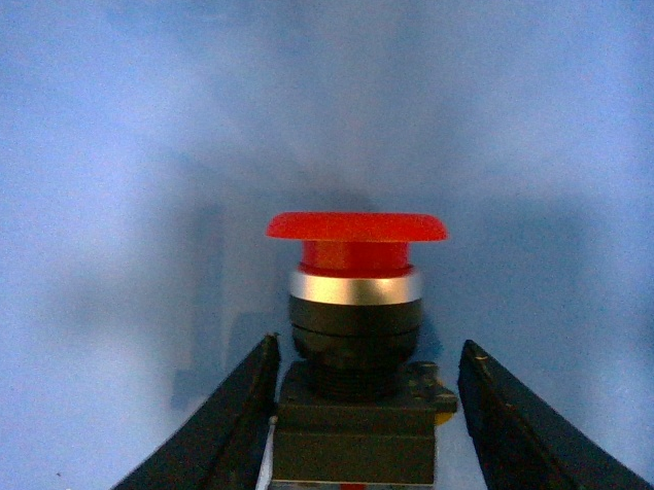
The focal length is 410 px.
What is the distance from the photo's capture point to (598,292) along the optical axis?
0.368ft

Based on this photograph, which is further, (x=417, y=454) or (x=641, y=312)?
(x=641, y=312)

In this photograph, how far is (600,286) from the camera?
0.368 feet

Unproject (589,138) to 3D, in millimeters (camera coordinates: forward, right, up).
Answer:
(114, 73, 30)

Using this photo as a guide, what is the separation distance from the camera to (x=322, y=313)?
8.4cm

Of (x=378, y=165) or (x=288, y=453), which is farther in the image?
(x=378, y=165)

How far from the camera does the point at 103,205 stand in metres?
0.117

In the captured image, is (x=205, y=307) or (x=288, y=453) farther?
(x=205, y=307)

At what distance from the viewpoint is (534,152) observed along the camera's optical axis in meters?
0.115

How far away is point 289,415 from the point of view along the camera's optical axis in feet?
0.262

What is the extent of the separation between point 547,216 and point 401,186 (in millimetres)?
41

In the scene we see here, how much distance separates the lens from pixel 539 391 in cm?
11.2

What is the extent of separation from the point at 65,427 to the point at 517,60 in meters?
0.164

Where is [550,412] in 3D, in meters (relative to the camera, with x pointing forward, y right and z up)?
(0.074, 0.041, -0.031)

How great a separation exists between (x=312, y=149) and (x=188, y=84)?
0.040 m

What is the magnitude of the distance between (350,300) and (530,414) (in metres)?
0.039

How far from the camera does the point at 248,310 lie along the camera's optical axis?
0.114 meters

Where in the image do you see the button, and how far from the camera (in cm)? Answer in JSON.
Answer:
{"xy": [355, 298], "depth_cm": 8.2}
